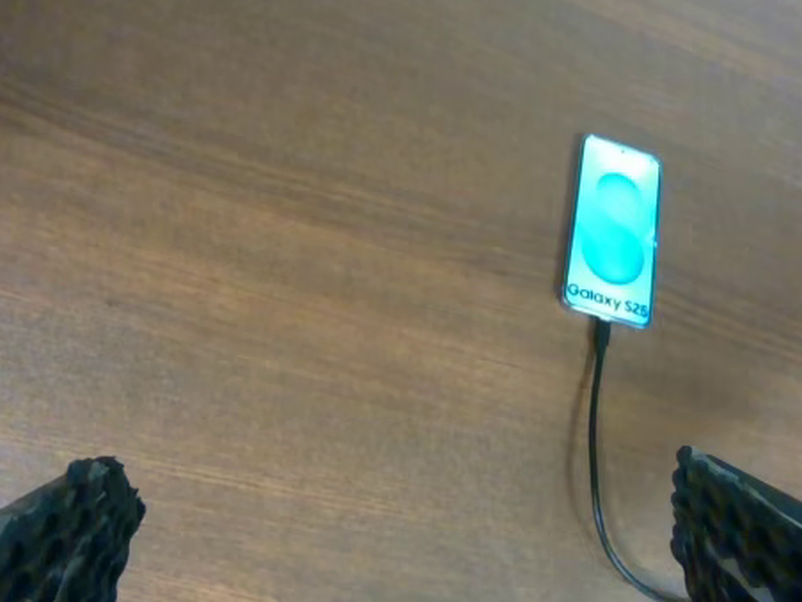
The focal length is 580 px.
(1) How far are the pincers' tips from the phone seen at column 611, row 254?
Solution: That's about 36.5 centimeters.
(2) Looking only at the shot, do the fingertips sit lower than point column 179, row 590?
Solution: No.
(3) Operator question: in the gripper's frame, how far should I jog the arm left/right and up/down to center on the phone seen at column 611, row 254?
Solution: Shift 14.8 centimeters to the right and 9.6 centimeters down.
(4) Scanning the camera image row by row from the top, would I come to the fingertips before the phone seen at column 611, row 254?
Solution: No.
